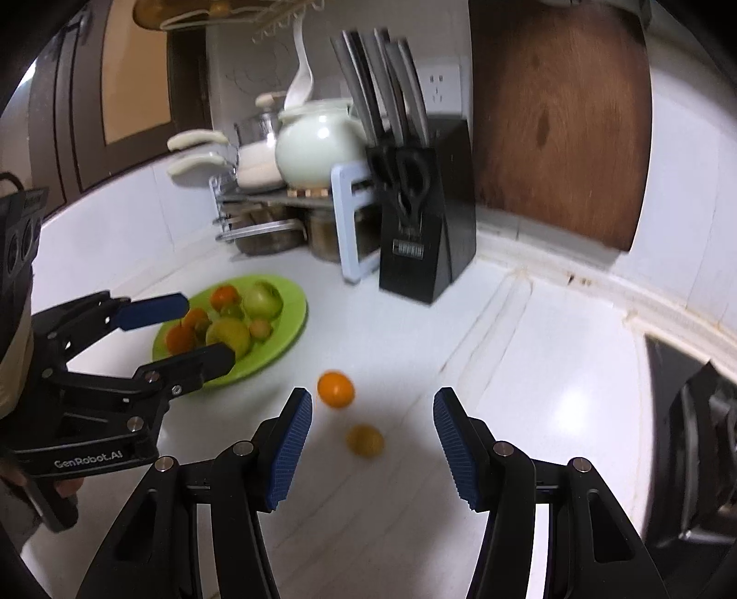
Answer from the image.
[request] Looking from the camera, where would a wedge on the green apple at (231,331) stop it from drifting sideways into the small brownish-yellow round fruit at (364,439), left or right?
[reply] Right
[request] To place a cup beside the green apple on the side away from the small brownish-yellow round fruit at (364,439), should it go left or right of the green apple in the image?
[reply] Left
